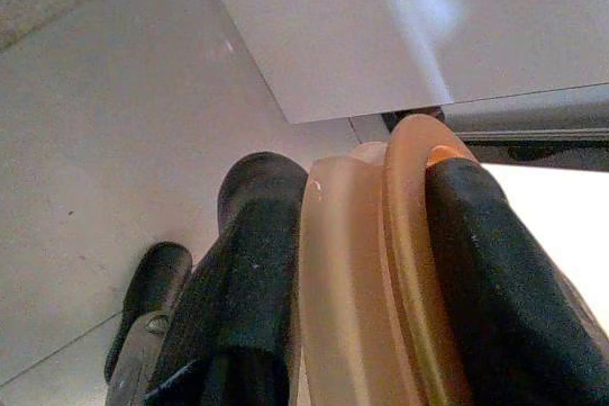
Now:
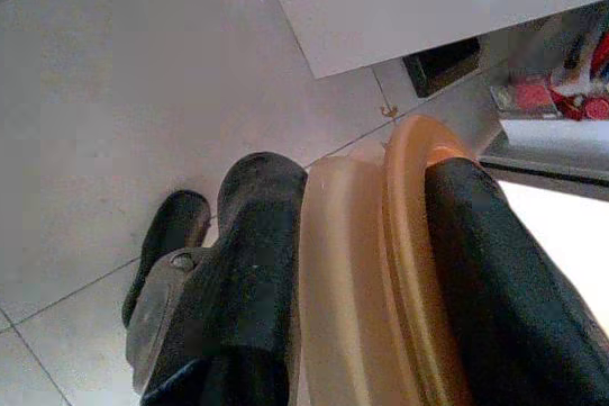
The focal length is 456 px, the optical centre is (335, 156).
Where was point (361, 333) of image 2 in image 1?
moved
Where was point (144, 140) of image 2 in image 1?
[120, 194]
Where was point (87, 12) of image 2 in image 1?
[58, 74]
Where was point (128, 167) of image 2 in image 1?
[106, 222]
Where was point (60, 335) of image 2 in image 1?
[41, 397]
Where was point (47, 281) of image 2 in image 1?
[27, 343]
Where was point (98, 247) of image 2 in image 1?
[78, 305]
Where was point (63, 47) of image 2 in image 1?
[36, 109]
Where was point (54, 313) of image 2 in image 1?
[35, 375]
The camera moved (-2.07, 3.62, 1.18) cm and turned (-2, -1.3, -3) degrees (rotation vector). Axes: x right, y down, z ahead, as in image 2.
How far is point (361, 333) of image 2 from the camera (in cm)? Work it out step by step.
Same point in image 1: it moved, so can't triangulate
Estimated depth ≈ 6.3 cm
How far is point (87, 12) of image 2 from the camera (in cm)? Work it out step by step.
Same point in image 1: (58, 74)
Lens distortion: small
Without the rotation = (58, 74) rotated by (2, 1.3, 3) degrees = (75, 45)
Shift in y = 45 − 12 = 33 px
Pixels from centre = 45 − 156 = -111 px
Depth = (focal length × move down − pixels from centre × move ahead) ÷ shift = (456 × 3.62 − (-111) × 1.18) ÷ 33 = (1650.72 − (-130.98)) ÷ 33 = 1781.7 ÷ 33 = 54.0 cm
